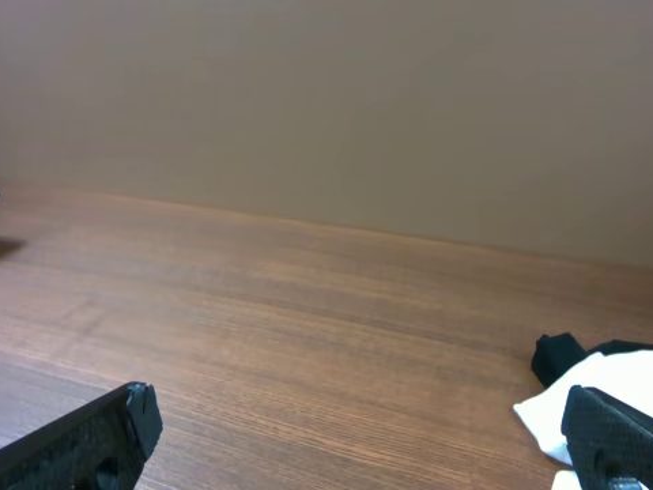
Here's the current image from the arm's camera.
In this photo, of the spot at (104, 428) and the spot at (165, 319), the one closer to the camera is the spot at (104, 428).
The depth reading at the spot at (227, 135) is 666mm.
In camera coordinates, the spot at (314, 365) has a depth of 386mm.
